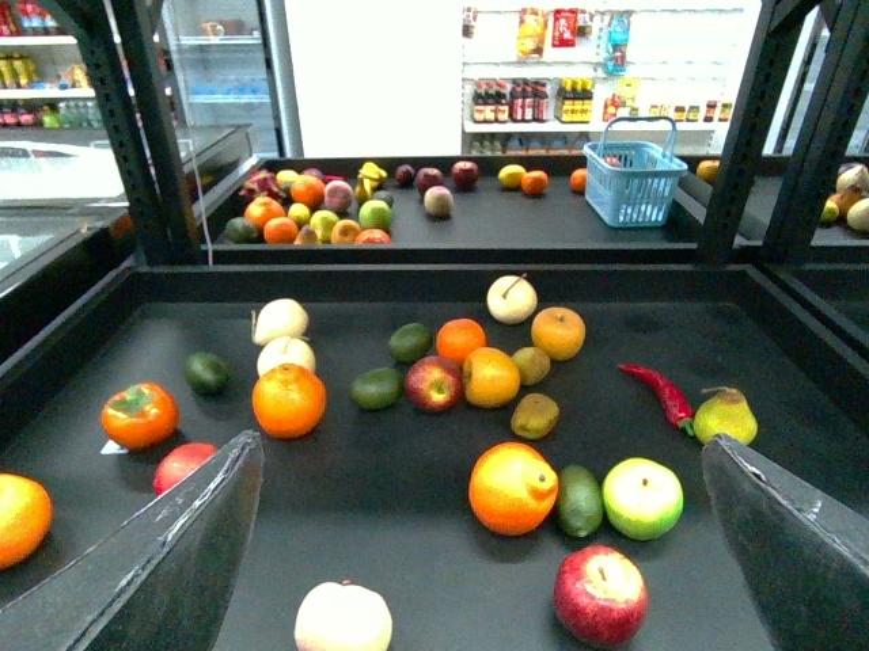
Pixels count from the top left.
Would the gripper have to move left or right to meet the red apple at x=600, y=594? Right
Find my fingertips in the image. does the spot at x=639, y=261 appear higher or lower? Higher
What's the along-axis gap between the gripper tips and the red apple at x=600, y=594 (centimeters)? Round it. 21 centimeters
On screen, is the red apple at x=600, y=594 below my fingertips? Yes
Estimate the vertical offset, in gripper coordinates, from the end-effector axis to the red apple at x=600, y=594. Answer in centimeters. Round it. Down 36 centimeters
